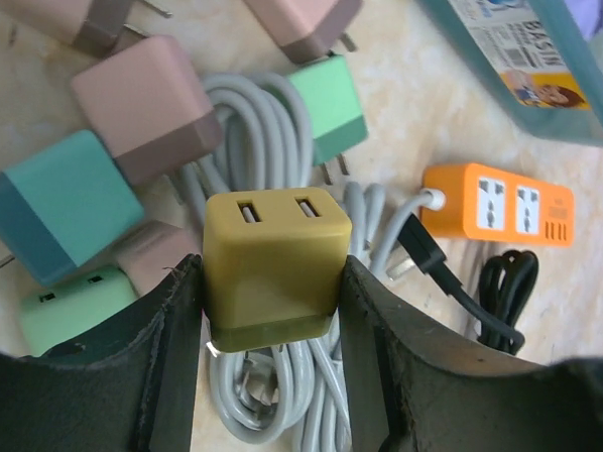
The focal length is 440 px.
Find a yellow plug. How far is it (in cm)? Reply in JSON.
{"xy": [278, 230], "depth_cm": 11.5}
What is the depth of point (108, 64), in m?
0.152
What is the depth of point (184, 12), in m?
0.192
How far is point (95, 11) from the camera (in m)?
0.147
